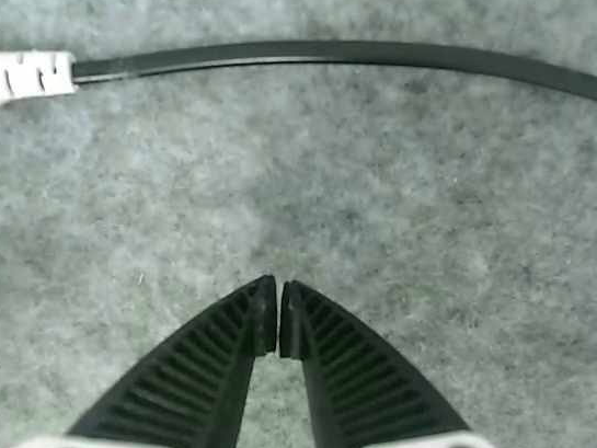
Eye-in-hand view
> The point at (264,268) vs the point at (332,397), which is nearer the lens?
the point at (332,397)
> How far away does the point at (156,9) sit from the point where this was shot?
4.7 inches
> What's the depth of the point at (13,167) in this frame?
5.1 inches
> How far does the camera sit from the point at (196,228)?
5.2 inches
> How far does the point at (589,197) lie from the point of view of this shot?
5.1 inches
> How far does the point at (116,62) lie from the point of view of this shot?
4.7 inches
